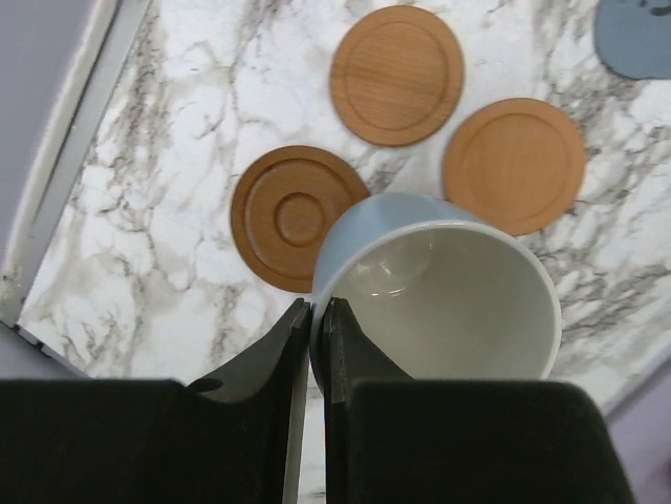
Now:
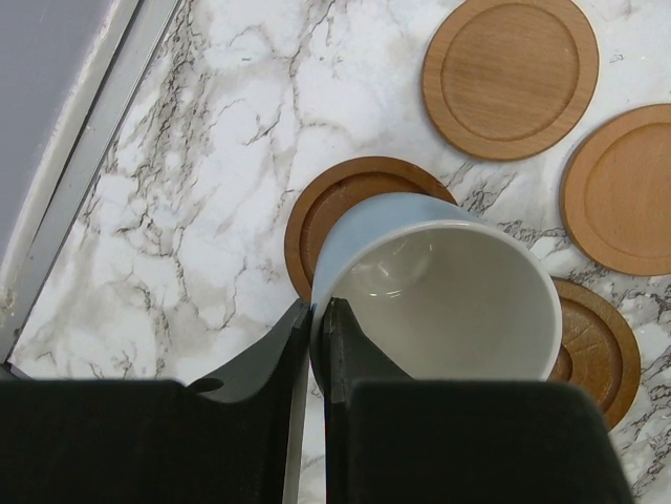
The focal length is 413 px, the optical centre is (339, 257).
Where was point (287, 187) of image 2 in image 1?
[232, 172]
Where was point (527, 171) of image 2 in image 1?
[417, 154]
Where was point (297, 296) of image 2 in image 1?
[243, 262]
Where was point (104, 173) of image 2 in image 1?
[87, 165]
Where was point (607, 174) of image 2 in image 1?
[476, 155]
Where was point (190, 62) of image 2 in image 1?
[151, 72]
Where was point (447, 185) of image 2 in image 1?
[355, 167]
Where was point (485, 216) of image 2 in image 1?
[387, 192]
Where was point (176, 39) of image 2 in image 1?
[140, 54]
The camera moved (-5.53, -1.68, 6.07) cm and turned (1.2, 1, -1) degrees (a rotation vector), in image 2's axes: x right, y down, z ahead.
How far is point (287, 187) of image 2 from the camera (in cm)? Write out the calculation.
Same point in image 1: (232, 172)
Lens distortion: small
Without the rotation = (232, 172) rotated by (-1.2, -1, 1) degrees = (226, 179)
Shift in x = 226 - 287 = -61 px
Pixels from centre = 226 - 339 = -113 px
Depth = (focal length * move right - pixels from centre * move ahead) / shift = (413 * (-5.53) - (-113) * 6.07) / (-61) = (-2283.89 - (-685.91)) / (-61) = -1597.98 / (-61) = 26.2 cm
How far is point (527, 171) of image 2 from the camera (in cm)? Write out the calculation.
Same point in image 1: (417, 154)
Lens distortion: small
Without the rotation = (417, 154) rotated by (-1.2, -1, 1) degrees = (411, 165)
Shift in x = 411 - 527 = -116 px
Pixels from centre = 411 - 339 = 72 px
Depth = (focal length * move right - pixels from centre * move ahead) / shift = (413 * (-5.53) - 72 * 6.07) / (-116) = (-2283.89 - 437.04) / (-116) = -2720.93 / (-116) = 23.5 cm
